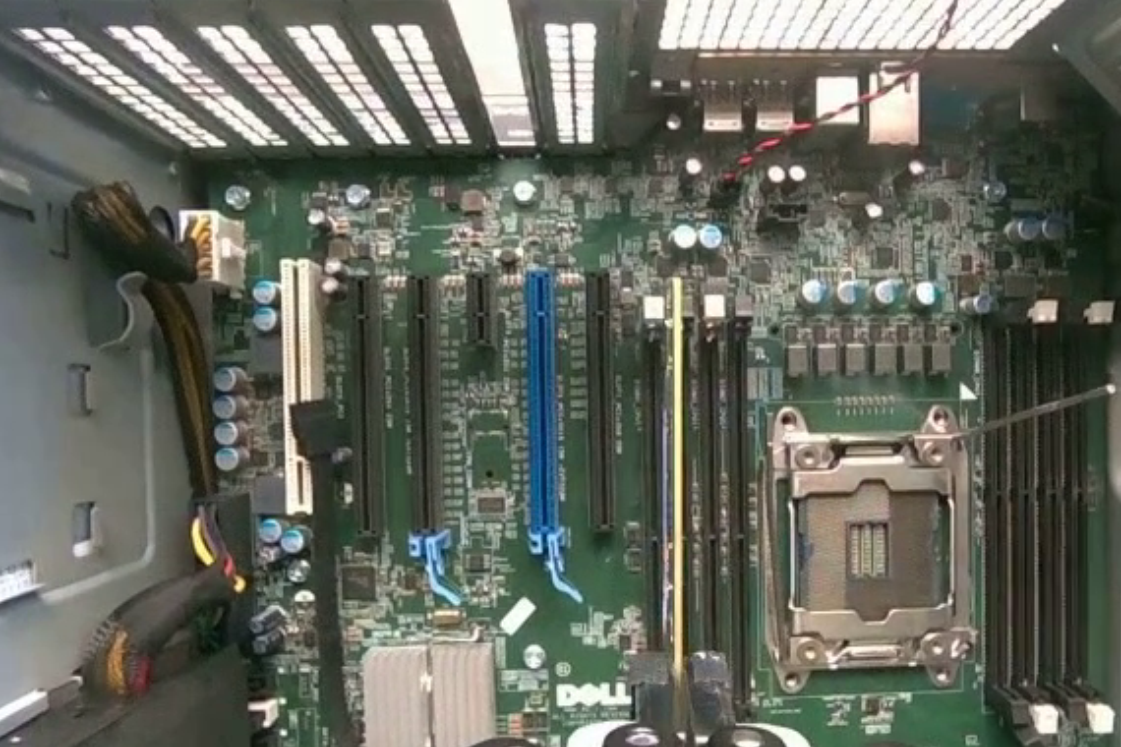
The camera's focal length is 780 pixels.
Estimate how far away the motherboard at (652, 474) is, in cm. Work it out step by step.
Actual size ≈ 31.8 cm
Edges: (224, 484), (1101, 464)
Size in the image = sqrt((1101 - 224)^2 + (484 - 464)^2) = 877 px
Depth = focal length * actual size / size in the image = 780 * 31.8 / 877 = 28.3 cm
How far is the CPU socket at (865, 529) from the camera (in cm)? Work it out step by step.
Actual size ≈ 8.4 cm
Edges: (863, 434), (870, 666)
Size in the image = sqrt((870 - 863)^2 + (666 - 434)^2) = 232 px
Depth = focal length * actual size / size in the image = 780 * 8.4 / 232 = 28.2 cm
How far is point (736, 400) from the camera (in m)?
0.276
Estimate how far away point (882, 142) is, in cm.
25.0
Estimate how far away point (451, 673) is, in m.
0.267
